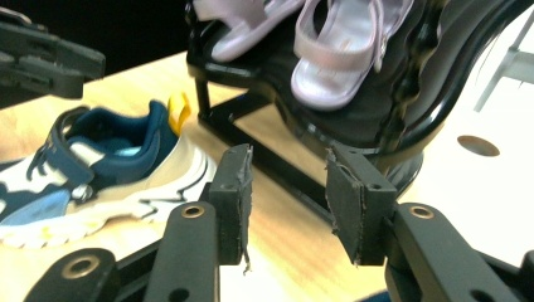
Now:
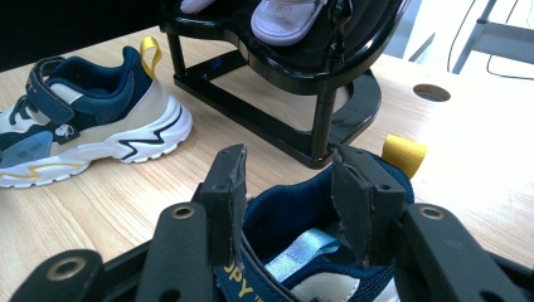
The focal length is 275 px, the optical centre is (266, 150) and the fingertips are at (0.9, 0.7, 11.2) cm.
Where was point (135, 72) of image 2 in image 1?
[162, 131]
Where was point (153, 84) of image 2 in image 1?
[179, 142]
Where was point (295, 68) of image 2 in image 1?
[341, 140]
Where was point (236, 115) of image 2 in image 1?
[263, 165]
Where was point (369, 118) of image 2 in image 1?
[412, 178]
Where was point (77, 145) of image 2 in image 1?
[94, 204]
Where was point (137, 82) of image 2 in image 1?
[163, 141]
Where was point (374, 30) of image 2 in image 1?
[437, 101]
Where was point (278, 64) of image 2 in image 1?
[321, 133]
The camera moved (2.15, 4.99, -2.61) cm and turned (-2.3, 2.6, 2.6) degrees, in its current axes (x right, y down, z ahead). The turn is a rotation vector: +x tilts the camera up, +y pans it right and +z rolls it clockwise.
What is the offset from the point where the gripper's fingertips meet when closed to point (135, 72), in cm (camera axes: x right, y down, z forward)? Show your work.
Same point in image 1: (162, 131)
Lens distortion: small
Corrected for the turn = (162, 131) rotated by (2.3, -2.6, -2.6) degrees = (146, 125)
Parallax in y = 125 - 72 = 53 px
Pixels from centre = 125 - 150 = -25 px
Depth = (focal length * move down - pixels from centre * move ahead) / parallax = (275 * 4.99 - (-25) * (-2.61)) / 53 = (1372.25 - 65.25) / 53 = 1307 / 53 = 24.7 cm
Right of the camera = (x - centre x) * depth / focal length = (135 - 266) * 24.7 / 275 = -11.8 cm
Down from the camera = (y - centre y) * depth / focal length = (72 - 150) * 24.7 / 275 = -7.0 cm
From the fingertips = (right, down, depth) - fingertips = (-11.8, -7.0, 24.7) - (0.9, 0.7, 11.2) = (-12.7, -7.7, 13.5) cm
Would the fingertips close on that exact spot? no
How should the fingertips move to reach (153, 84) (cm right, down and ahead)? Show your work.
Same point in image 1: (179, 142)
Lens distortion: small
Corrected for the turn = (179, 142) rotated by (2.3, -2.6, -2.6) degrees = (164, 135)
Parallax in y = 135 - 84 = 51 px
Pixels from centre = 135 - 150 = -15 px
Depth = (focal length * move down - pixels from centre * move ahead) / parallax = (275 * 4.99 - (-15) * (-2.61)) / 51 = (1372.25 - 39.15) / 51 = 1333.1 / 51 = 26.1 cm
Right of the camera = (x - centre x) * depth / focal length = (153 - 266) * 26.1 / 275 = -10.7 cm
Down from the camera = (y - centre y) * depth / focal length = (84 - 150) * 26.1 / 275 = -6.3 cm
From the fingertips = (right, down, depth) - fingertips = (-10.7, -6.3, 26.1) - (0.9, 0.7, 11.2) = (-11.6, -7.0, 14.9) cm
Would the fingertips close on that exact spot? no
